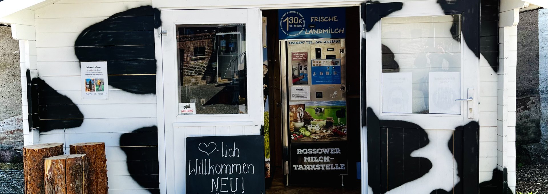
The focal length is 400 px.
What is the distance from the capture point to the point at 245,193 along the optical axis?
373cm

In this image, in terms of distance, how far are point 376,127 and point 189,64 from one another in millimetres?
1805

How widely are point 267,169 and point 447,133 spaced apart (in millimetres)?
2126

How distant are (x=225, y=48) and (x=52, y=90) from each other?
1.73 meters

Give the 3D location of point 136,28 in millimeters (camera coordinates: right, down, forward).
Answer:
(-1293, -647, 3758)

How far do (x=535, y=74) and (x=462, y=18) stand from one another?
267 centimetres

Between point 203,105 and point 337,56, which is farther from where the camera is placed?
point 337,56

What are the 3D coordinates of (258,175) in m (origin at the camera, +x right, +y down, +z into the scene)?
(-0.15, 0.73, 3.73)

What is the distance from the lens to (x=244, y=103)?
3.76 meters

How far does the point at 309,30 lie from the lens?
15.5 ft

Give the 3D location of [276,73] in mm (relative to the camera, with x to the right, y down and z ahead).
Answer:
(39, -334, 5707)

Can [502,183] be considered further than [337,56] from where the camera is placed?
No

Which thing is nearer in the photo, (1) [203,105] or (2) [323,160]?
(1) [203,105]

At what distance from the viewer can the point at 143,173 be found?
3.87 m

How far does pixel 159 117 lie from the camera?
12.4ft

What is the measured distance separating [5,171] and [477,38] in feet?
19.9

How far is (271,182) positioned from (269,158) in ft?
1.20

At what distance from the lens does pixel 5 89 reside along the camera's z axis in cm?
583

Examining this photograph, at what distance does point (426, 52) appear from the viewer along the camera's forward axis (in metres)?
3.48

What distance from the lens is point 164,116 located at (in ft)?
12.4

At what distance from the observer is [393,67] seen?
139 inches
